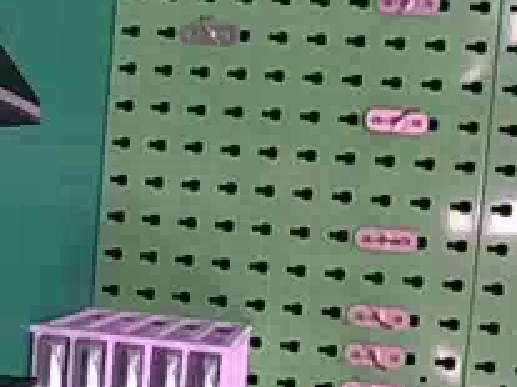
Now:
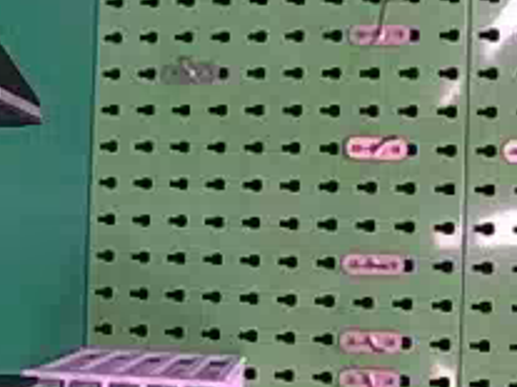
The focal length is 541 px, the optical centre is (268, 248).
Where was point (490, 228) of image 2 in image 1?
[508, 209]
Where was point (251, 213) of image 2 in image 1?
[265, 181]
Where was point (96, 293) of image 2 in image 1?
[105, 253]
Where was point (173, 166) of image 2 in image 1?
[189, 128]
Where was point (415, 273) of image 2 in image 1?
[428, 251]
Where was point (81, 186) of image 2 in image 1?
[95, 145]
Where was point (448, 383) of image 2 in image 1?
[453, 363]
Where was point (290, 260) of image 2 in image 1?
[302, 231]
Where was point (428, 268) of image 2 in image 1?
[441, 247]
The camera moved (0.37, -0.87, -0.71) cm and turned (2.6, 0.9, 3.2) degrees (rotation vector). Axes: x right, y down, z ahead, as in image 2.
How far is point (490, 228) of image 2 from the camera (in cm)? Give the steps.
In image 1: (508, 209)
Lens distortion: small
Without the rotation = (508, 209) rotated by (-2.6, -0.9, -3.2) degrees = (495, 221)
Disparity in y = 221 - 228 = -7 px, too small to triangulate
Depth ≈ 71.5 cm
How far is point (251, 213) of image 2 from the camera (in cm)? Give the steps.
In image 1: (265, 181)
Lens distortion: small
Without the rotation = (265, 181) rotated by (-2.6, -0.9, -3.2) degrees = (254, 206)
Disparity in y = 206 - 213 = -7 px, too small to triangulate
Depth ≈ 71.5 cm
